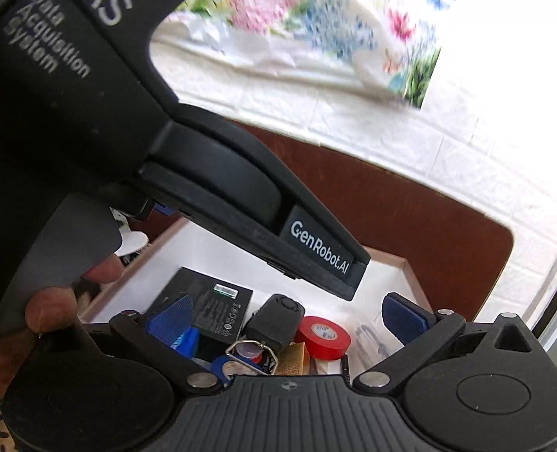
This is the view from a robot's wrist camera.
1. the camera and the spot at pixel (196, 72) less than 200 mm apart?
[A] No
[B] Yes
[A] No
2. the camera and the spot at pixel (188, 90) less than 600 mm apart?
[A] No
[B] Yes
[B] Yes
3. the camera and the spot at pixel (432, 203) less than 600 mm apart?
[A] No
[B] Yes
[B] Yes
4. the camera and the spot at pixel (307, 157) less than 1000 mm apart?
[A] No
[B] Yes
[B] Yes
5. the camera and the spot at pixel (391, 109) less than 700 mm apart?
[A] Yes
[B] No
[A] Yes
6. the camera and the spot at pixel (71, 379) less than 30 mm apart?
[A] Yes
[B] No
[B] No
